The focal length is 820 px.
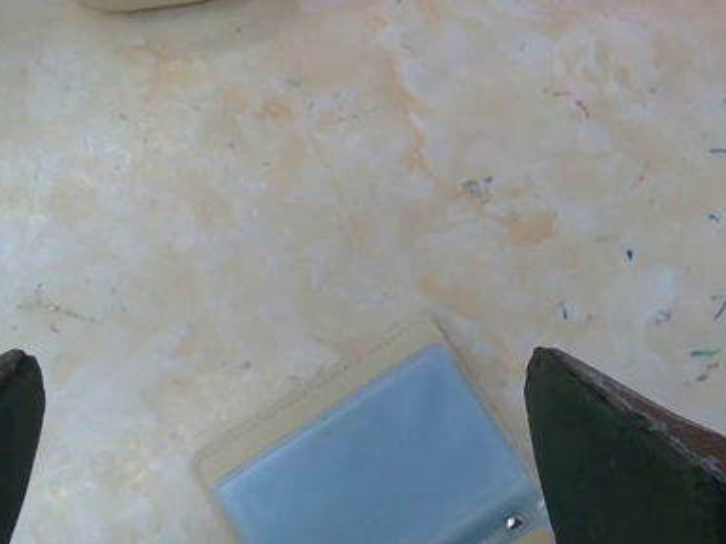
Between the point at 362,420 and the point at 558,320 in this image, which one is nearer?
the point at 362,420

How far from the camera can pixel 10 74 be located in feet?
1.119

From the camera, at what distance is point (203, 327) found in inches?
12.27

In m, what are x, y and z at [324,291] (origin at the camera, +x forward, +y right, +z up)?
(0.315, -0.015, -0.008)

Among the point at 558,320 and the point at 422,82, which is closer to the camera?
the point at 558,320

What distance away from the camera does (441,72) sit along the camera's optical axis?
33.7 cm

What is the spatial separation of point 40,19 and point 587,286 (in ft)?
0.840

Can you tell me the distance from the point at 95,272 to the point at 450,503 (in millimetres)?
161

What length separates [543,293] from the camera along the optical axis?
0.313 m

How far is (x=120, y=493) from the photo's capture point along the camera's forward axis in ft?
0.972

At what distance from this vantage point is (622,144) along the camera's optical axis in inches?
12.92

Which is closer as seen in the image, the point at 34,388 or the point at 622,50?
the point at 34,388

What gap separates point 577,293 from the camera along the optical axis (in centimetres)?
31.3

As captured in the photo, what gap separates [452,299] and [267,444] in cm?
8.8

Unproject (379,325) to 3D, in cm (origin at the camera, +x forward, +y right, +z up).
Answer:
(31.1, 0.6, -2.0)

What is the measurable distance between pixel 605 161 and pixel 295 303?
13.3 centimetres

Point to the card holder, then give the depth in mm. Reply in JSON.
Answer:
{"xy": [380, 488], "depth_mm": 286}

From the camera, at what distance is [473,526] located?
0.933 ft
